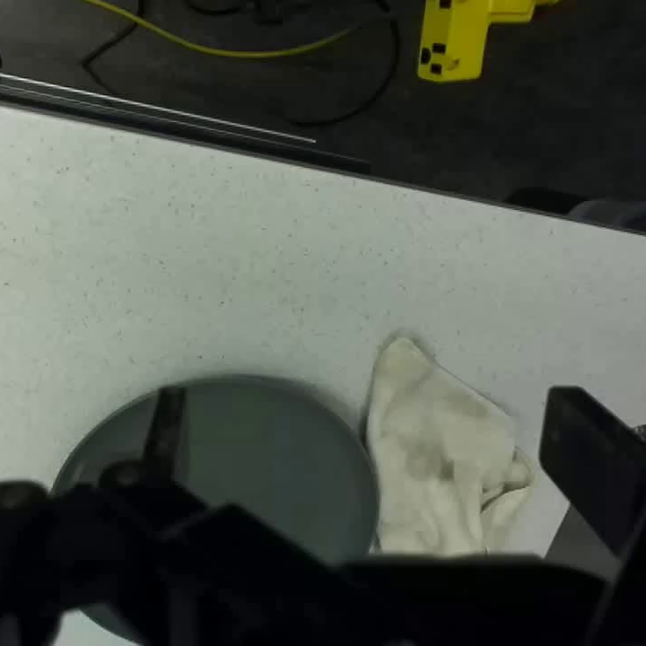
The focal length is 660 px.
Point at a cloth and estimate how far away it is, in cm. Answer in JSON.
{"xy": [453, 472], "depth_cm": 51.5}
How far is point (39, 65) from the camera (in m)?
1.176
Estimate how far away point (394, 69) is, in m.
1.262
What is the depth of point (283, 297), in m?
0.471
